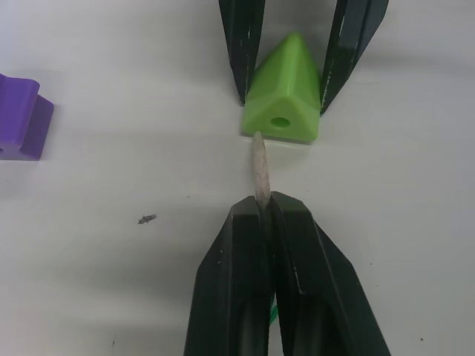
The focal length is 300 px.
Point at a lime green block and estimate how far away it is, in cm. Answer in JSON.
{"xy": [283, 101], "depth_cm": 10.2}
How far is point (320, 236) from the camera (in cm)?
7.0
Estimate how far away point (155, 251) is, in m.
0.110
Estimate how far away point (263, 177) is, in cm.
10.9
